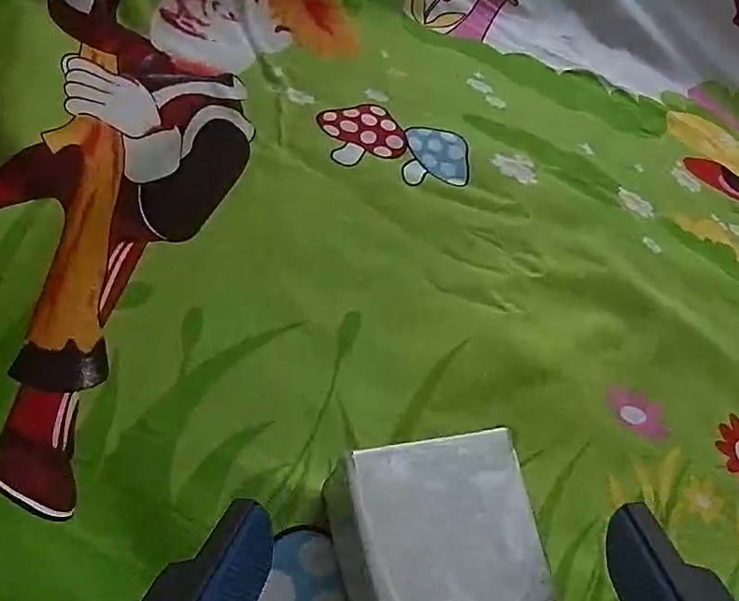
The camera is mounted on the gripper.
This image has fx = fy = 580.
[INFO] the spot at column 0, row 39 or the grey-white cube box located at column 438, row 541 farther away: The spot at column 0, row 39
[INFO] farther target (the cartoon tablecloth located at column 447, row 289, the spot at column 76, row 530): The cartoon tablecloth located at column 447, row 289
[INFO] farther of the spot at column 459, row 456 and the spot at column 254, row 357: The spot at column 254, row 357
